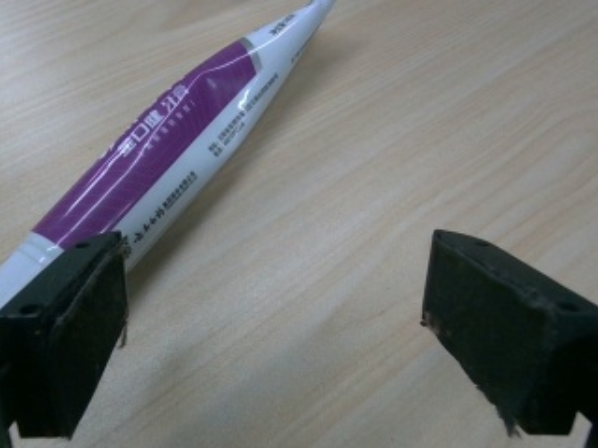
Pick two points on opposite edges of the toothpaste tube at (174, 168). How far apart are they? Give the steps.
True size ≈ 3.1 cm
Opposite edges: (131, 127), (199, 191)
Apparent size = √((199 − 131)² + (191 − 127)²) = 93 px
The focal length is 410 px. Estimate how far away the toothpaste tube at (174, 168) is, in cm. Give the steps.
Depth = focal length × true size / apparent size = 410 × 3.1 / 93 = 13.7 cm
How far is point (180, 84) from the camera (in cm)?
14.7
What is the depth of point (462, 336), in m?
0.082
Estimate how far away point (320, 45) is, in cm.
21.2
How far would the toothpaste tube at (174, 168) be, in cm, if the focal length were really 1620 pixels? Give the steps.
Depth = focal length × true size / apparent size = 1620 × 3.1 / 93 = 54.0 cm
